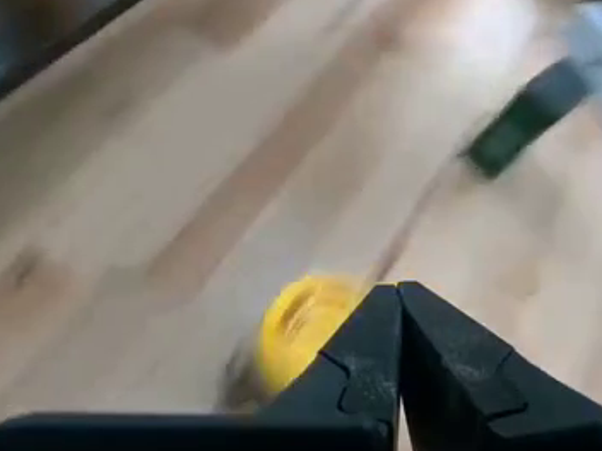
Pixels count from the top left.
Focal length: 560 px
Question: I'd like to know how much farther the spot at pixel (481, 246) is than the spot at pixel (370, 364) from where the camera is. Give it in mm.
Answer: 304 millimetres

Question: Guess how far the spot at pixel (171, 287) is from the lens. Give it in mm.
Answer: 313 millimetres

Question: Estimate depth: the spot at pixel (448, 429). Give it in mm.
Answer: 69 millimetres

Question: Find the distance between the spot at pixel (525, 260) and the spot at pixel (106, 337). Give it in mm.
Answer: 274 millimetres

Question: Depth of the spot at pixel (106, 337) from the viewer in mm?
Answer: 295 millimetres

